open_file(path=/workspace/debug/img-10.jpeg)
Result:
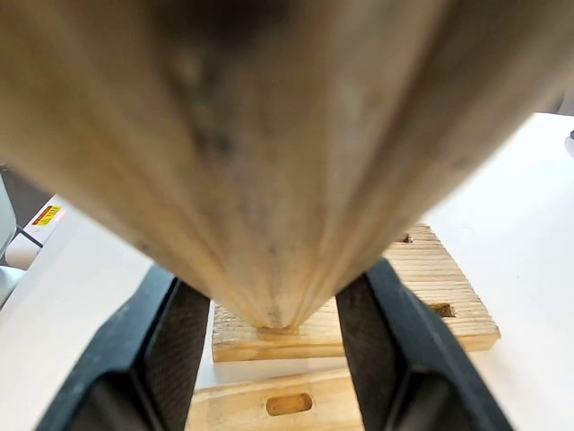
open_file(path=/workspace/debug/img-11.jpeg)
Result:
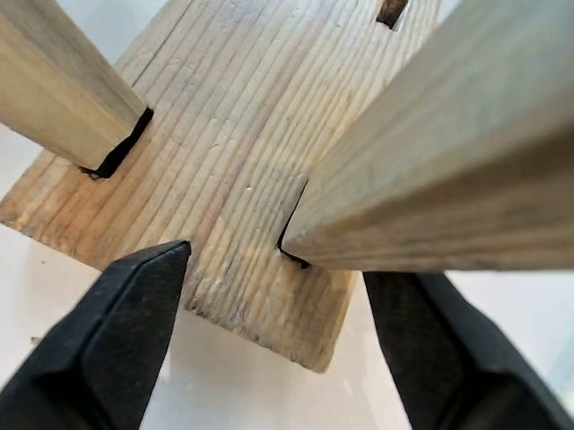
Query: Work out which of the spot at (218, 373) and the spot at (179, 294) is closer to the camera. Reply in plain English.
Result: It looks like the spot at (179, 294) is nearer.
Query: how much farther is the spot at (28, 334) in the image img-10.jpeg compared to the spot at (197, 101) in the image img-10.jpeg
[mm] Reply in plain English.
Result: The spot at (28, 334) in the image img-10.jpeg sits 177 mm further back.
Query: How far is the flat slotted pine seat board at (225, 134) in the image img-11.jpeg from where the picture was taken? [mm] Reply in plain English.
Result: It's 116 mm away.
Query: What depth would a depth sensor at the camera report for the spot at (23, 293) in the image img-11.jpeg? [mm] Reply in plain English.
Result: Close to 124 mm.
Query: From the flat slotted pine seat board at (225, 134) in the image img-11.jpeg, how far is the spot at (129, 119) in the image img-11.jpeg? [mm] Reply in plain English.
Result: Around 36 mm.
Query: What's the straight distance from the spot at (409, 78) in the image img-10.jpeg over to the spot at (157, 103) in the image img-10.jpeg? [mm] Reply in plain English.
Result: Close to 33 mm.
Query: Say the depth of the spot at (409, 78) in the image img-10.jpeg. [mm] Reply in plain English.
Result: Maybe 36 mm.
